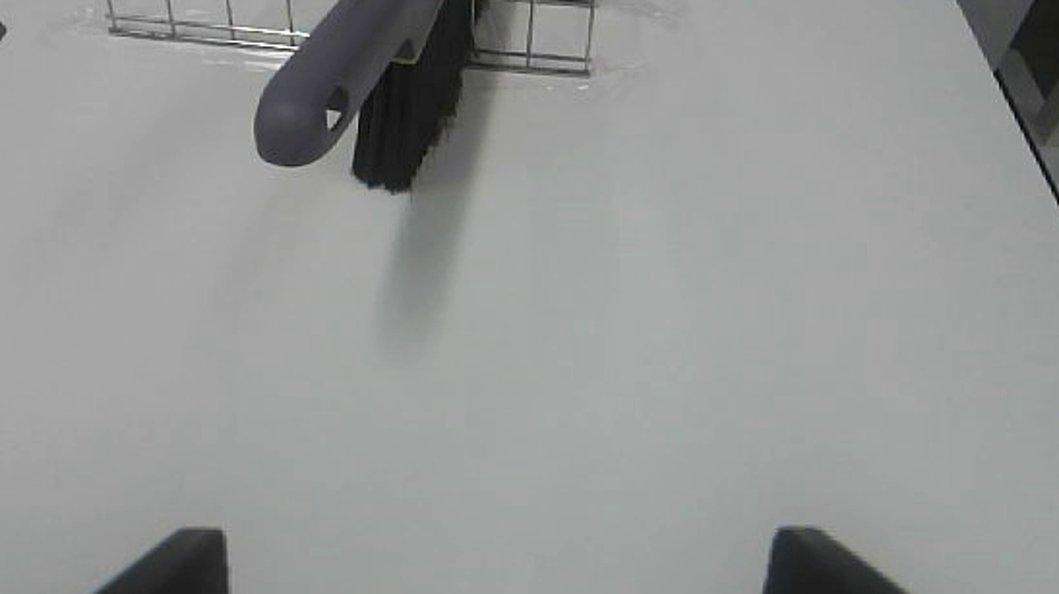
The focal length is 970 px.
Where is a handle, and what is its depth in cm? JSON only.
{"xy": [376, 24], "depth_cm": 35.9}
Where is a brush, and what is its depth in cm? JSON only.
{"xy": [382, 60], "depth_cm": 36.7}
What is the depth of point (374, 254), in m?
0.480
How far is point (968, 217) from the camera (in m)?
0.524
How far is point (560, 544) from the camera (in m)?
0.382
